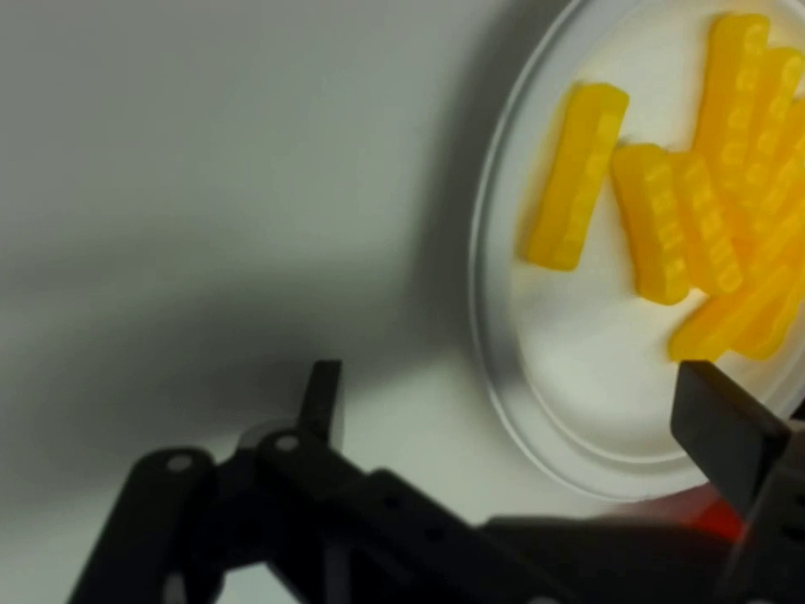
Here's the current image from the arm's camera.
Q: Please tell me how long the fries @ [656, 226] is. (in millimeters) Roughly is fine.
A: ~51 mm
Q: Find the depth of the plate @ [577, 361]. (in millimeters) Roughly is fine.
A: ~207 mm
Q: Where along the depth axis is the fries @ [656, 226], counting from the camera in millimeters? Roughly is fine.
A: ~187 mm
